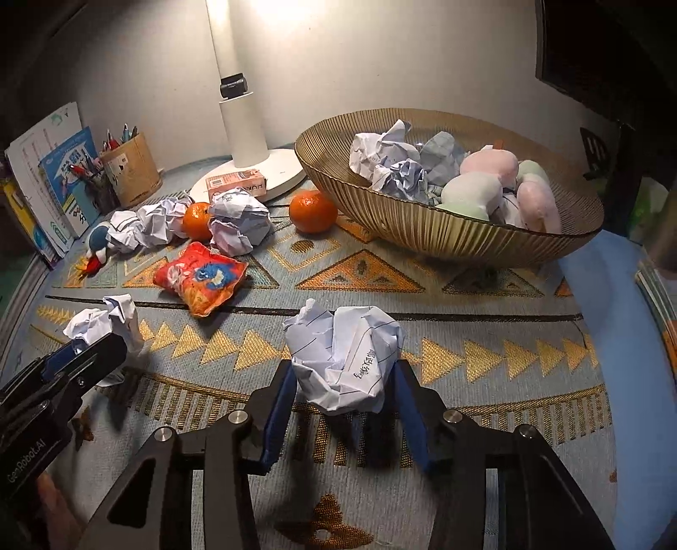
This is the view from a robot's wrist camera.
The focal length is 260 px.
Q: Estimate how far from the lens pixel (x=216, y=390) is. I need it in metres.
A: 0.134 m.
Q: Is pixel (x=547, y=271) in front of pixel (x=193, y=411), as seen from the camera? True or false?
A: False.
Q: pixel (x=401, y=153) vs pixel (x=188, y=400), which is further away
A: It would be pixel (x=401, y=153).
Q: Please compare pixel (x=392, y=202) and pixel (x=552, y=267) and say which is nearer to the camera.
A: That would be pixel (x=392, y=202).
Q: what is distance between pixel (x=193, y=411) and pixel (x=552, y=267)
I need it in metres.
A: roughly 0.291 m
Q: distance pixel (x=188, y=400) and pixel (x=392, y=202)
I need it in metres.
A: Estimated: 0.156 m.
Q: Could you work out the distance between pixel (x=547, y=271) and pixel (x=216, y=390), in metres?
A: Straight line: 0.262 m.
